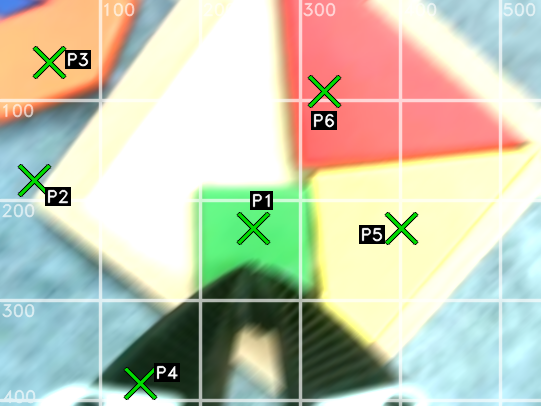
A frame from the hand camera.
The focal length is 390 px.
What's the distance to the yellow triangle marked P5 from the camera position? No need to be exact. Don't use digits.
twelve centimetres
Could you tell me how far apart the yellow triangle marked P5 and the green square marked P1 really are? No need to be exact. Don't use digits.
five centimetres
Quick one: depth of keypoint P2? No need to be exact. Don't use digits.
thirteen centimetres
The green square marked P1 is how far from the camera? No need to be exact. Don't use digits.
twelve centimetres
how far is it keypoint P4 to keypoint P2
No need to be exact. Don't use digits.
eight centimetres
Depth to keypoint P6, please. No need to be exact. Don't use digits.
eleven centimetres
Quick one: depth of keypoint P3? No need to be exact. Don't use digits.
eleven centimetres
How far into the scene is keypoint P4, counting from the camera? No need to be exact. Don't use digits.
eight centimetres
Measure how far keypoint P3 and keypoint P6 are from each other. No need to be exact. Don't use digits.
eight centimetres
